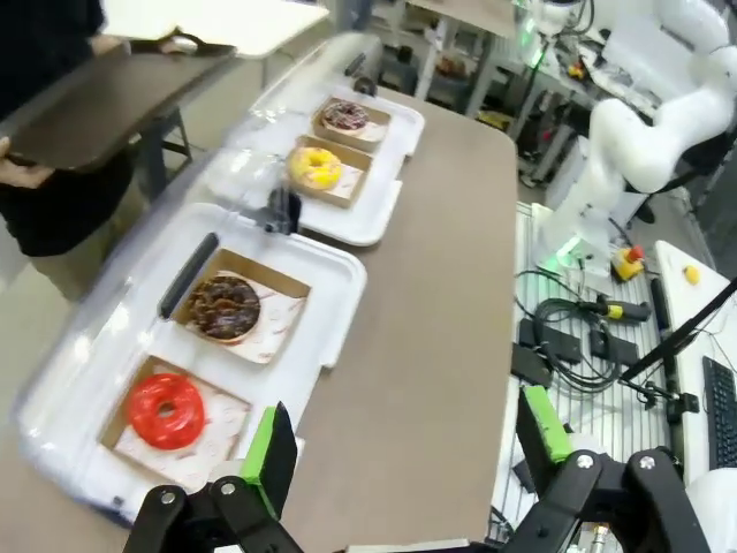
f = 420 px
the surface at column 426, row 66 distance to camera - 221.7 cm
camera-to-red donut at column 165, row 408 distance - 42.0 cm
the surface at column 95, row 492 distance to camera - 34.5 cm
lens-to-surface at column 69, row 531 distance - 32.3 cm
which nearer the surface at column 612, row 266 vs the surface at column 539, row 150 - the surface at column 612, row 266
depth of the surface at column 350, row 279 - 58.9 cm
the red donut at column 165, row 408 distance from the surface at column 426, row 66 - 235.7 cm
